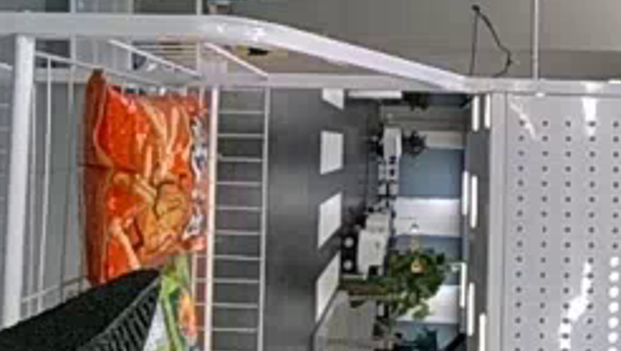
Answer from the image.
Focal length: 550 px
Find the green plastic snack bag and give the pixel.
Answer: (x=170, y=347)
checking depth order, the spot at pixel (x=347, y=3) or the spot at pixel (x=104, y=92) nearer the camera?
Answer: The spot at pixel (x=104, y=92) is closest.
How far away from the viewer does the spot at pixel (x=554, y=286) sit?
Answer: It's 0.562 meters away.
